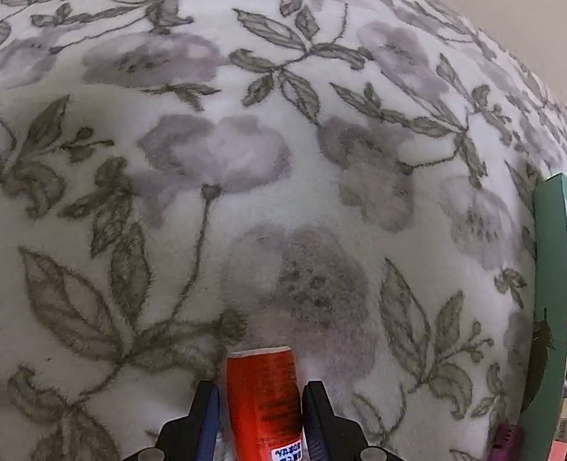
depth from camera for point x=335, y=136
6.9 inches.

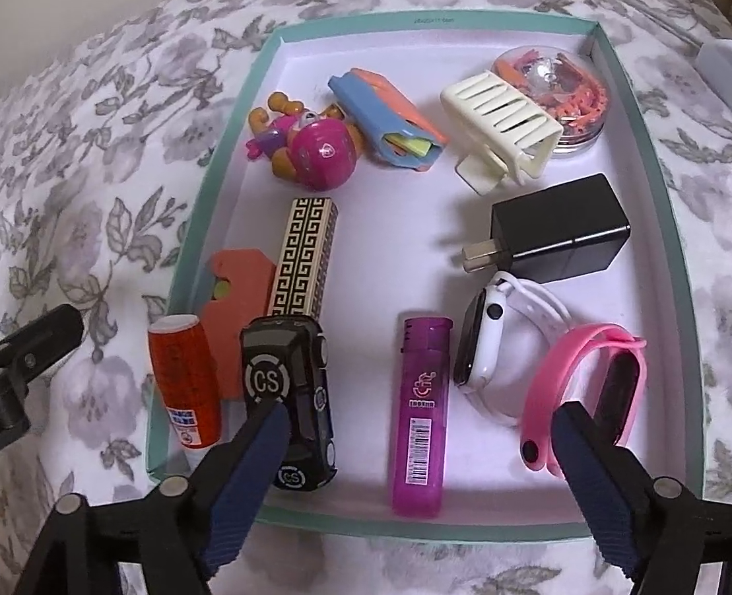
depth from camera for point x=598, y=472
2.8 inches.

